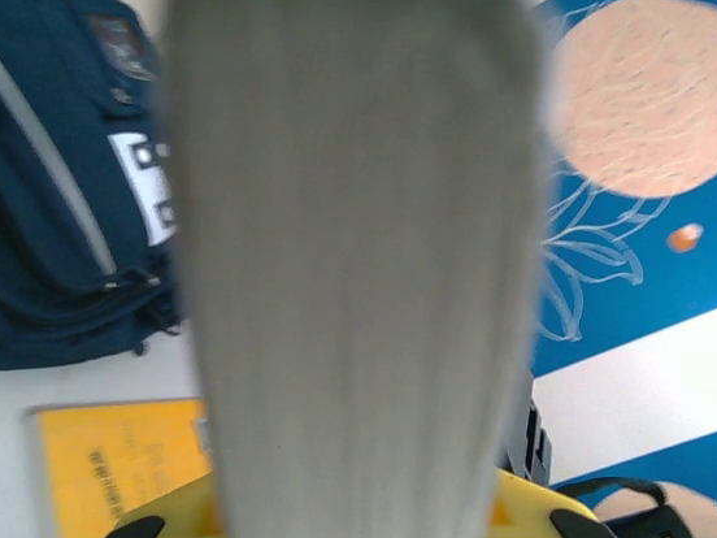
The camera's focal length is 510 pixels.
<question>What distance separates the yellow booklet at pixel (103, 478) from the camera?</question>
<answer>approximately 0.363 m</answer>
<question>Taking depth into account, what's the distance between point (75, 533) and the yellow booklet at pixel (103, 478)?</question>
<answer>approximately 0.041 m</answer>
<question>Please tell me the depth of point (117, 285) as seen from the camera.</question>
<answer>approximately 0.403 m</answer>
<question>Checking: how far is point (620, 22) from my camera right now?</question>
<answer>approximately 0.602 m</answer>
<question>Depth reading at point (504, 521)?</question>
<answer>approximately 0.062 m</answer>
<question>How far apart are point (599, 476) and point (620, 22) in real space, point to point?</question>
<answer>approximately 0.535 m</answer>
<question>Point (75, 533) further away than point (592, 376)? True or false?</question>
<answer>false</answer>
